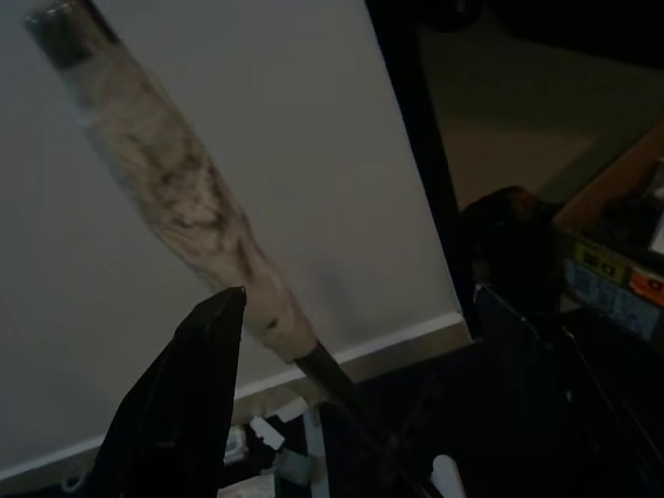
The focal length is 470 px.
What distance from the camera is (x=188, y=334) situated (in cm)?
8.5

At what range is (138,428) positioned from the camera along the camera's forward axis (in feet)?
0.220

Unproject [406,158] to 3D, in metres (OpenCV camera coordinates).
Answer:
(0.077, -0.093, 0.478)

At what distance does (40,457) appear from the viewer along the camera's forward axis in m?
0.807

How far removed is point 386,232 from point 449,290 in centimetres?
16.5

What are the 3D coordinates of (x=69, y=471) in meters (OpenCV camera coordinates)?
(-0.483, 0.410, 0.832)

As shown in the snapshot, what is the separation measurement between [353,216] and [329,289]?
12.5cm

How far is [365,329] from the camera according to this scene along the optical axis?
68.3 cm

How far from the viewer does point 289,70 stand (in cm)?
39.8

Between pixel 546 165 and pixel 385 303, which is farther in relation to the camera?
pixel 546 165

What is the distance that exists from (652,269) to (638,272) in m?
0.050

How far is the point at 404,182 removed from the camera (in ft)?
1.636

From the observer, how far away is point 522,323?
88 mm

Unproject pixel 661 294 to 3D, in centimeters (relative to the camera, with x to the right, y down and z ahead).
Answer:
(40.0, 5.5, 55.2)

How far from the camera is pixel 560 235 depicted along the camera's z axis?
2.117 ft

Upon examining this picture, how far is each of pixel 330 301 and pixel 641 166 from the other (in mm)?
524

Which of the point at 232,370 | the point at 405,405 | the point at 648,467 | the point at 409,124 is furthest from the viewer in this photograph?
the point at 405,405

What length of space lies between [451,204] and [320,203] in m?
0.148

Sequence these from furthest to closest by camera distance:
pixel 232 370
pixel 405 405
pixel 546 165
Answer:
pixel 546 165 → pixel 405 405 → pixel 232 370

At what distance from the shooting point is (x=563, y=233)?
0.638 meters

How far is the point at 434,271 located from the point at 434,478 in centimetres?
26.1

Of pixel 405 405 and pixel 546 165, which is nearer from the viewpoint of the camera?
pixel 405 405

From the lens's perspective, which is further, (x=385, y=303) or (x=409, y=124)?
(x=385, y=303)
